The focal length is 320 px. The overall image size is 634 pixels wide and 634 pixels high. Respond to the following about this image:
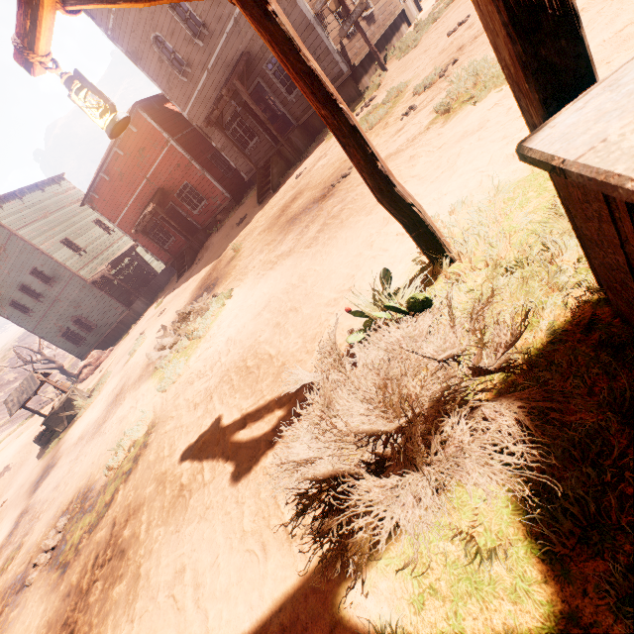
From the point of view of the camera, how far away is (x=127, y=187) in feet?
63.6

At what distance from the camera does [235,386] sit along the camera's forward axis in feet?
12.7

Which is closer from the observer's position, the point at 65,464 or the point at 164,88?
the point at 65,464

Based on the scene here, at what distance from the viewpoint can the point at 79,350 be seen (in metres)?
26.4

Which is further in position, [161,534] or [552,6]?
[161,534]

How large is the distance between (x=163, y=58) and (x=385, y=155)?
14.5 meters

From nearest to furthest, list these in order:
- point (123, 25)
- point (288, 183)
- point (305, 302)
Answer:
point (305, 302)
point (288, 183)
point (123, 25)

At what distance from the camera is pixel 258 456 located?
2660 millimetres

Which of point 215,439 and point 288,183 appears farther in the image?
point 288,183

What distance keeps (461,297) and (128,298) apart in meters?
26.9

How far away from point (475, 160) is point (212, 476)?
4029mm

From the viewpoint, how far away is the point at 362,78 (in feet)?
40.6

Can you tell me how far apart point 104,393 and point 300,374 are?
1203cm

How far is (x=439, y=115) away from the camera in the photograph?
4840mm

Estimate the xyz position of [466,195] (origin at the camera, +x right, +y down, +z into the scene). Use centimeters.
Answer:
(139, -113, 295)

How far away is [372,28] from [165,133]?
1126cm

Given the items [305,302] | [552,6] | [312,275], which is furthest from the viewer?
[312,275]

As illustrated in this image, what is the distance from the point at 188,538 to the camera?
8.67 ft

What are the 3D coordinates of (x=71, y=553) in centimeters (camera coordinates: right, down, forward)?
(-326, 314, 421)

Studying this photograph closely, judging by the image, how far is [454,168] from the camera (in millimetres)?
3422

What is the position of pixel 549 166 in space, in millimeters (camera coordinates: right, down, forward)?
(640, -414, 874)

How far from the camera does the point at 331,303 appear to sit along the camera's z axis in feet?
11.4

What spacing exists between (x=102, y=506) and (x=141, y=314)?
73.2 ft
